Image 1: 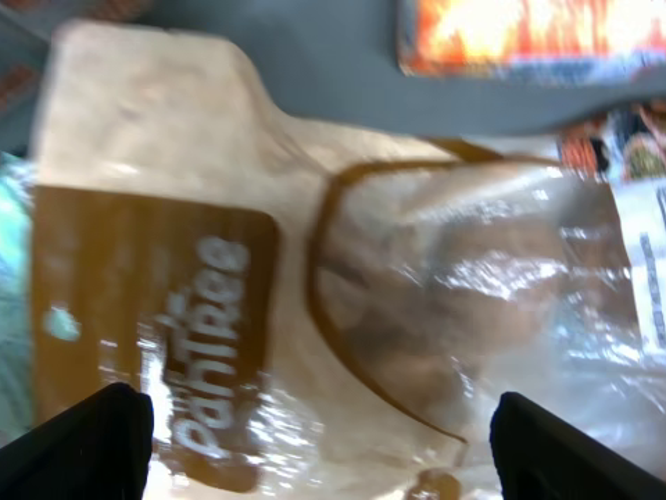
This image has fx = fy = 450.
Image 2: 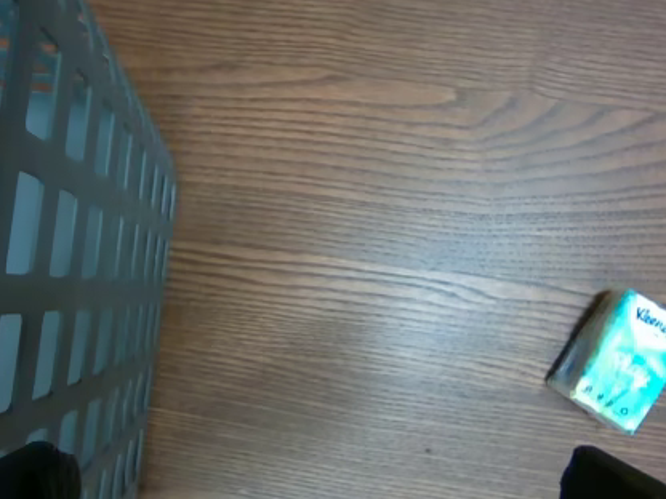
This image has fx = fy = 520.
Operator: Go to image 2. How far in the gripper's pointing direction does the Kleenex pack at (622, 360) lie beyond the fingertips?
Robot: 184 millimeters
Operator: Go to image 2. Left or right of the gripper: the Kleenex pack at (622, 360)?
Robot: right
